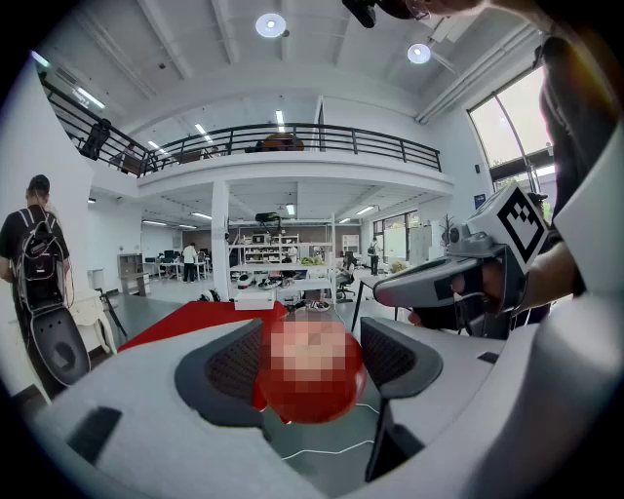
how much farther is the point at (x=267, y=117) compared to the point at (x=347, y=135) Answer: Around 1.15 m deeper.
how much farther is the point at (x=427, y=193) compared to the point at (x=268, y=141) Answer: Around 1.06 m deeper.
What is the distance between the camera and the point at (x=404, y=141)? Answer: I'd estimate 2.91 m.
